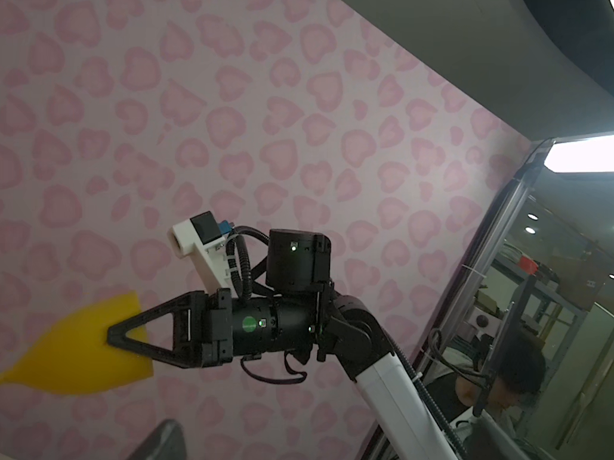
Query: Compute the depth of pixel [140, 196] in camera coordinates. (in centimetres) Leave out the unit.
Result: 73.3
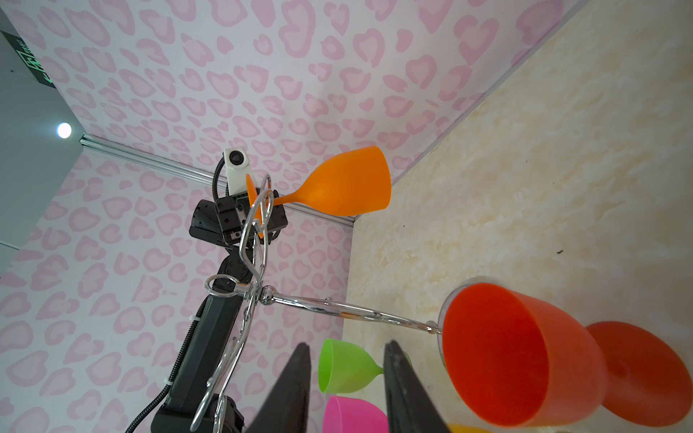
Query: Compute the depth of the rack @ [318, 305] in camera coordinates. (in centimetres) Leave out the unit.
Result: 26.0
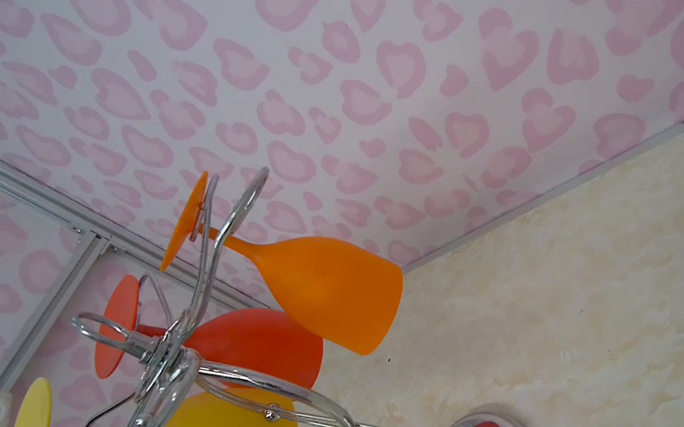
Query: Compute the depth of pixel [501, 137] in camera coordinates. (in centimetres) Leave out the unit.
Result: 54.1
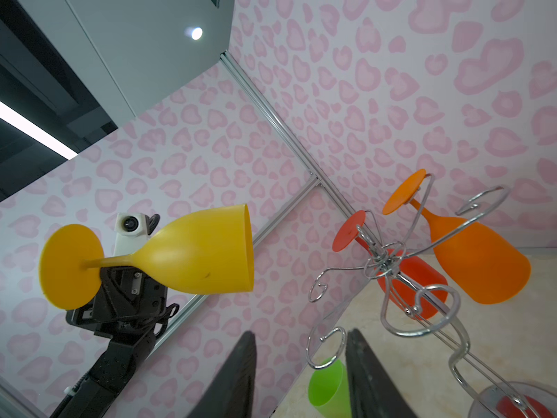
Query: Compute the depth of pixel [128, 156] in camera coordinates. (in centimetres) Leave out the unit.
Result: 79.5
